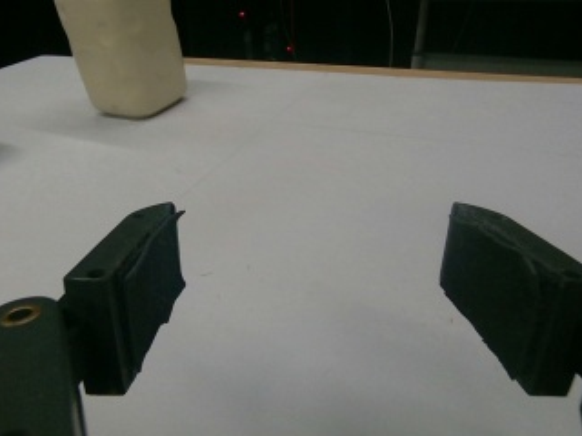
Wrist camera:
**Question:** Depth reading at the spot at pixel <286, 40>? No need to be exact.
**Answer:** Roughly 194 cm.

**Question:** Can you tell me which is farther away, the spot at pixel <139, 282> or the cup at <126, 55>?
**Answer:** The cup at <126, 55>.

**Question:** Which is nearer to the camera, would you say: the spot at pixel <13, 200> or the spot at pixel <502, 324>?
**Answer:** The spot at pixel <502, 324>.

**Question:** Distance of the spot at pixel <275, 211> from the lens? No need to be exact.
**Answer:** Roughly 24 cm.

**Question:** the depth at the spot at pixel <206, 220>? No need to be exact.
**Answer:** Roughly 24 cm.

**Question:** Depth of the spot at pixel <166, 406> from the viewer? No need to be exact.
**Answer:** Roughly 14 cm.

